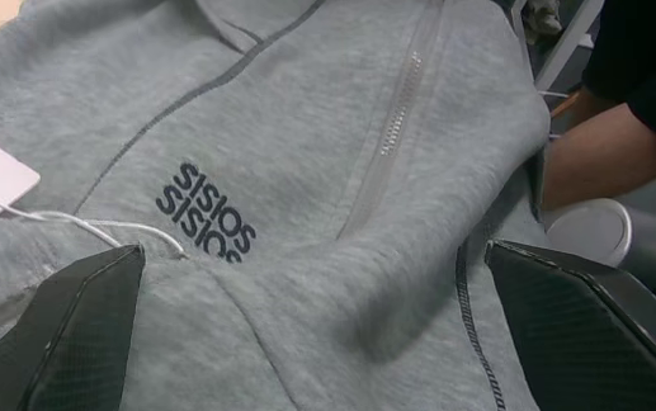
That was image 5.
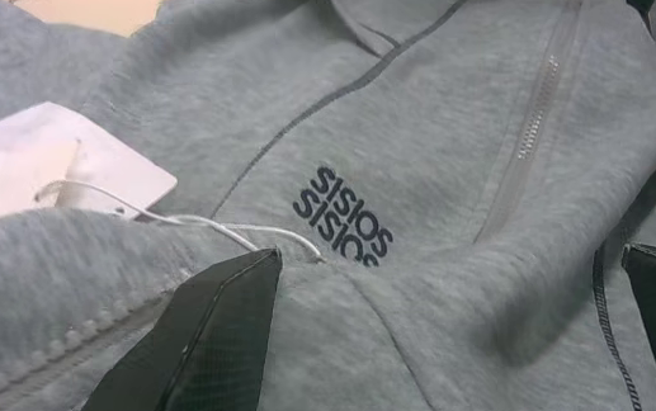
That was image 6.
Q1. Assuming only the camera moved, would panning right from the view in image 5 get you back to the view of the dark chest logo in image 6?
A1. no

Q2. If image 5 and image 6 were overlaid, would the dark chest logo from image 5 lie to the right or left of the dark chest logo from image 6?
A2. left

